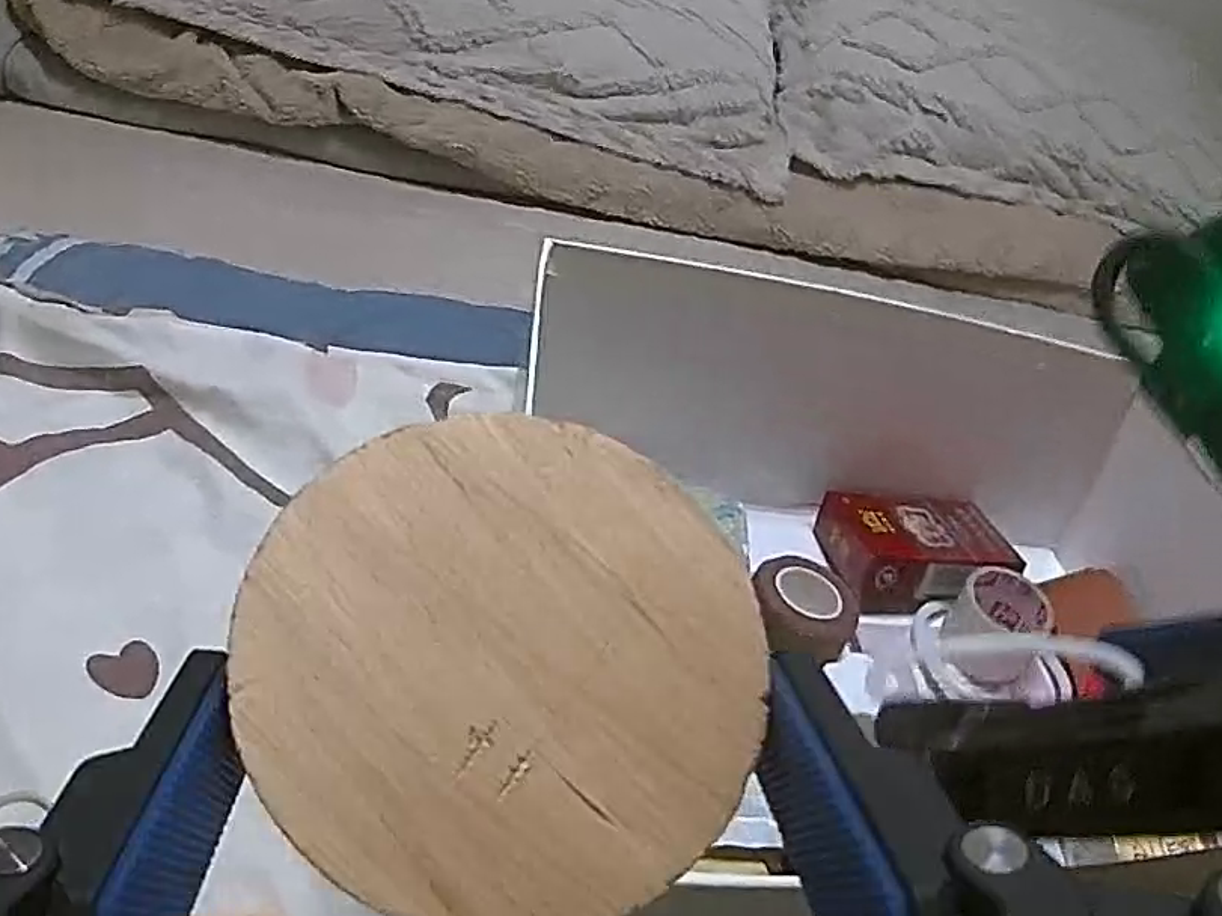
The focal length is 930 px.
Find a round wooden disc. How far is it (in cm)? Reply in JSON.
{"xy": [496, 638], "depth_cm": 10.3}
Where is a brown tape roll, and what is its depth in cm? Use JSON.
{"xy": [805, 610], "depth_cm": 32.6}
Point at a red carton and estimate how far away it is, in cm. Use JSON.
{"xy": [897, 556], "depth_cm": 35.6}
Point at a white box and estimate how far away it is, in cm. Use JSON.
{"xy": [764, 386], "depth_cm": 38.1}
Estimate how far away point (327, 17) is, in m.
0.717
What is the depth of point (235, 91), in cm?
70.9
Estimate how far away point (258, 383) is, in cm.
40.8
